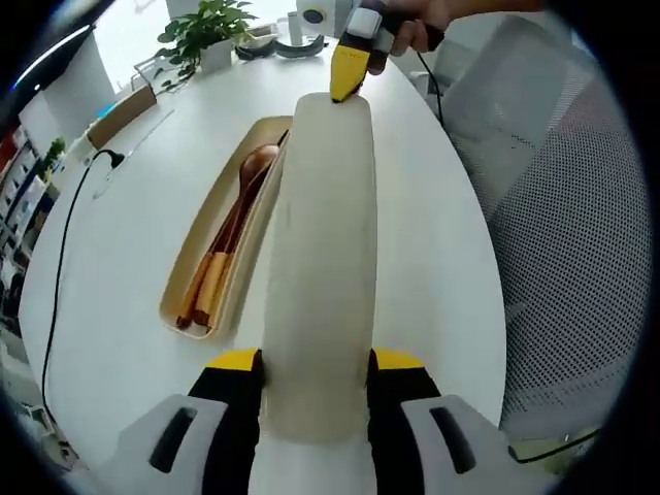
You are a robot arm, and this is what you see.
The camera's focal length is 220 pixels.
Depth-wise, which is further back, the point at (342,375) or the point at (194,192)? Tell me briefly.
The point at (194,192), I'd say.
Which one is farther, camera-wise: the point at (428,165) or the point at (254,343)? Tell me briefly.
The point at (428,165).
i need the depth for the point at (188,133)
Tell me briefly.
27.4 cm.
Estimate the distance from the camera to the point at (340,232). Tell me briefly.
Estimated at 10.2 cm.
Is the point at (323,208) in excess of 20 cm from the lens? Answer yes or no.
No
